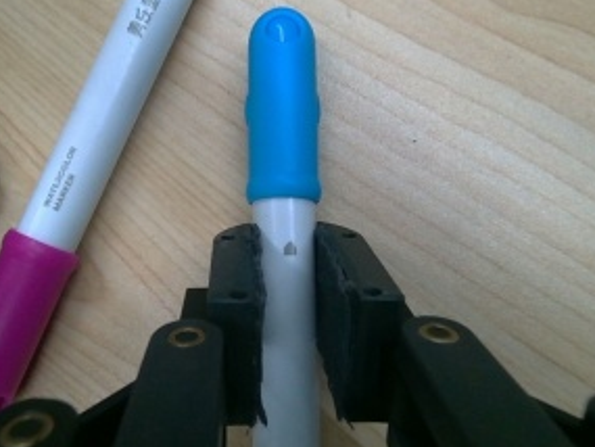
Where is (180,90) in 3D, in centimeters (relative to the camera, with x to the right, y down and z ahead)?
(-3.2, -3.6, 11.9)

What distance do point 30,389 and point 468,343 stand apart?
0.337 ft

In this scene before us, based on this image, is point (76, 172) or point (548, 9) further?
point (548, 9)

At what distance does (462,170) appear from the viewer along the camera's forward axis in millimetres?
119

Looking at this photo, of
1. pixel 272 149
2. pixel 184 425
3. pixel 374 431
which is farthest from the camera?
pixel 374 431

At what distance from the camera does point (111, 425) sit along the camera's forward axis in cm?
6.0

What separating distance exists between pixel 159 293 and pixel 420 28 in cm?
9.7

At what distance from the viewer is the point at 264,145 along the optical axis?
88 mm

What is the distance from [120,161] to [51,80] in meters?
0.03

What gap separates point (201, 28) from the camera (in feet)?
0.40

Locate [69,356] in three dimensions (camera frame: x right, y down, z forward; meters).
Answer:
(-0.058, 0.034, 0.108)

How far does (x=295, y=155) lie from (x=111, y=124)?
0.05m

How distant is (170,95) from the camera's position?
4.69 inches

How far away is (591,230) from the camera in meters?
0.12

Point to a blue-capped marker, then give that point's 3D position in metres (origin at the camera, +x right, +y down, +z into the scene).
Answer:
(284, 113), at (-0.003, -0.021, 0.088)

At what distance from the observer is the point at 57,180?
99mm

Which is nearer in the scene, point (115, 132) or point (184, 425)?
point (184, 425)

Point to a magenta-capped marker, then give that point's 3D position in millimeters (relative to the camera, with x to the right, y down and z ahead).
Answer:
(13, 333), at (-65, 25, 96)

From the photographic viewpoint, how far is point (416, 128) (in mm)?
121
